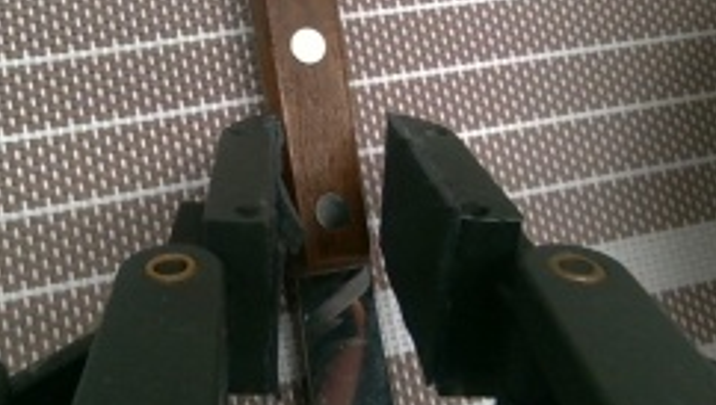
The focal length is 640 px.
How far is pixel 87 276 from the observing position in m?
0.101

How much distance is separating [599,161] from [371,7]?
0.053 metres

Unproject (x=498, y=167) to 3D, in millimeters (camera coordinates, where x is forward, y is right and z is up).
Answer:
(125, 26, 7)

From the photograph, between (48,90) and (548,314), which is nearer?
(548,314)

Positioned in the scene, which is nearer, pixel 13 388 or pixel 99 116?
pixel 13 388

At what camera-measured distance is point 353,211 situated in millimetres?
98

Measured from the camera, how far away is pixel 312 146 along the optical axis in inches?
3.78

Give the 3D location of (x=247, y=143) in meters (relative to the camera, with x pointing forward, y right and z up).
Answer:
(0.088, -0.015, 0.008)

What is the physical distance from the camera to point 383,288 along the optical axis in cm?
10.5

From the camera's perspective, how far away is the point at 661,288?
0.132 m

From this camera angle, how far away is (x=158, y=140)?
4.18 inches

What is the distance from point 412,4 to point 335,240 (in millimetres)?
52

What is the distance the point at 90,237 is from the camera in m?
0.102

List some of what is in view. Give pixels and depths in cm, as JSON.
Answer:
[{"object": "knife blade", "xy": [350, 394], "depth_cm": 9.6}, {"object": "striped mat", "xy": [7, 28], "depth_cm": 10.0}]

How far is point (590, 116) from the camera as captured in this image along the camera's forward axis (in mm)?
131

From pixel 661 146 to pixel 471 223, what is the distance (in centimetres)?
7.8

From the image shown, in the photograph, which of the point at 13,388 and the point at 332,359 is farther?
the point at 332,359

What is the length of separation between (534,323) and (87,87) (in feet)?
0.258
